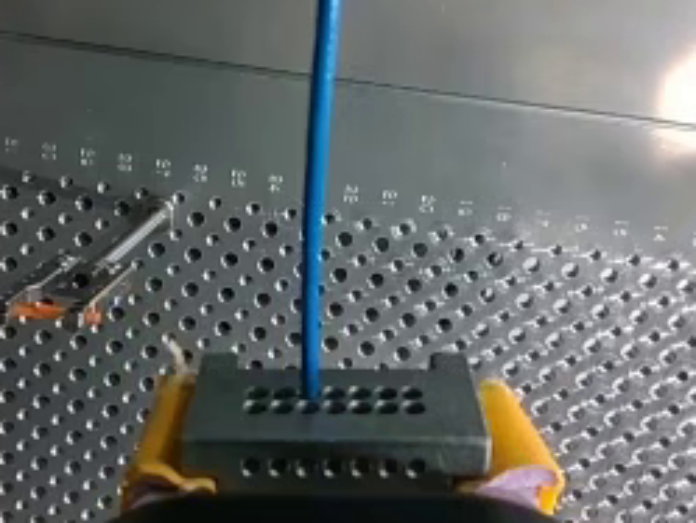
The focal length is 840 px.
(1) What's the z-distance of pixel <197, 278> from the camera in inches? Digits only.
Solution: 17.9
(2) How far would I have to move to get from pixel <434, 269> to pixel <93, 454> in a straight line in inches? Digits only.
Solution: 9.0
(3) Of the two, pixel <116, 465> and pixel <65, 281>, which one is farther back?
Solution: pixel <116, 465>
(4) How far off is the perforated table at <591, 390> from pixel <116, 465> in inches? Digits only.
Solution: 10.8
